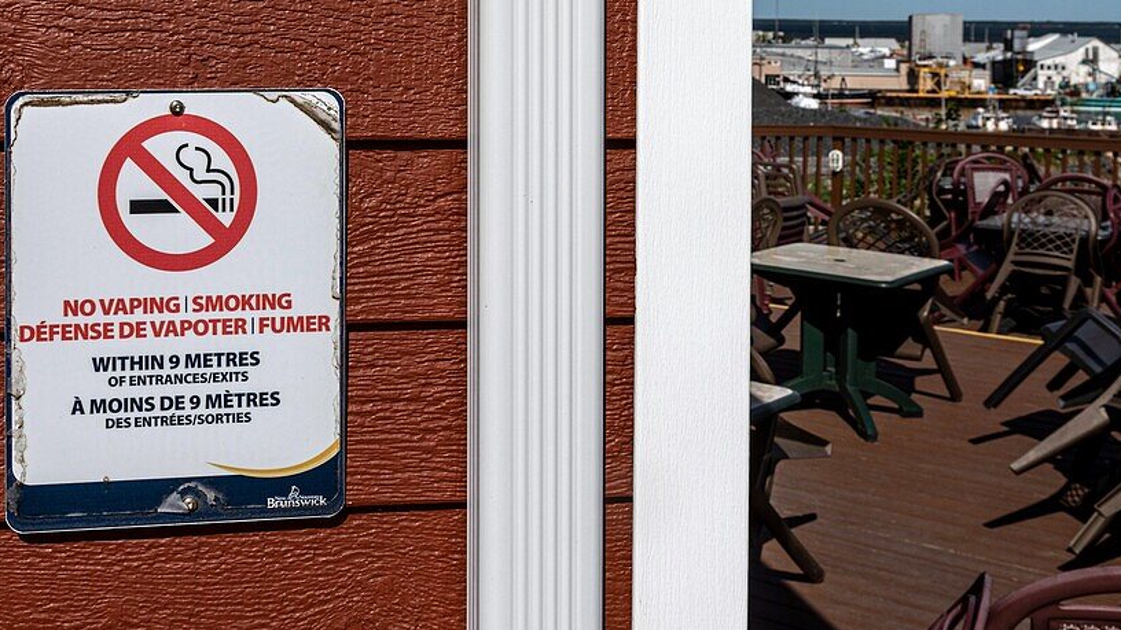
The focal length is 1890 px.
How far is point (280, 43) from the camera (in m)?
1.879
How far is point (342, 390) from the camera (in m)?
1.900
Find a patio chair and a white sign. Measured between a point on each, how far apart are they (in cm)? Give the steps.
Patio chair: at (1116, 334), depth ~ 456.3 cm
White sign: at (172, 308), depth ~ 187.8 cm
Difference in the image plane ~ 165.3 cm
Depth difference = 456.3 - 187.8 = 268.5 cm
Straight-line distance = sqrt(difference in the image plane**2 + depth difference**2) = sqrt(165.3**2 + 268.5**2) = 315.3 cm
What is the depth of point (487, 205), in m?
1.891
